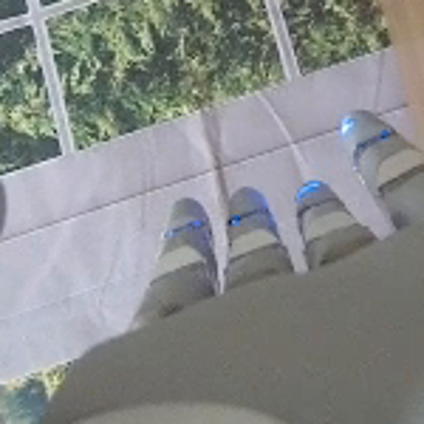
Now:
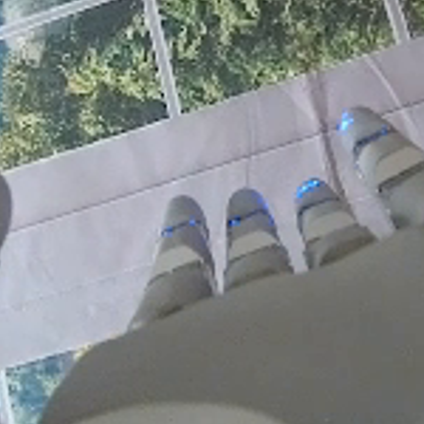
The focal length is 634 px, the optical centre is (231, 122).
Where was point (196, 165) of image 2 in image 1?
[90, 203]
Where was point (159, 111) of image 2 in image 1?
[52, 148]
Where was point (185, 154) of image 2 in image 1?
[79, 191]
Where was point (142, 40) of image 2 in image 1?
[34, 75]
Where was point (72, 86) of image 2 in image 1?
out of view
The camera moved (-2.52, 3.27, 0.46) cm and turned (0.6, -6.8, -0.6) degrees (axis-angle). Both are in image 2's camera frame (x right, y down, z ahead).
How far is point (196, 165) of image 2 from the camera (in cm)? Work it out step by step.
In image 1: (90, 203)
Lens distortion: small, but non-square pixels can throw off triangulation
Estimated depth ≈ 52.6 cm
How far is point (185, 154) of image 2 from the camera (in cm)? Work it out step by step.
In image 1: (79, 191)
Lens distortion: small, but non-square pixels can throw off triangulation
Estimated depth ≈ 52.9 cm
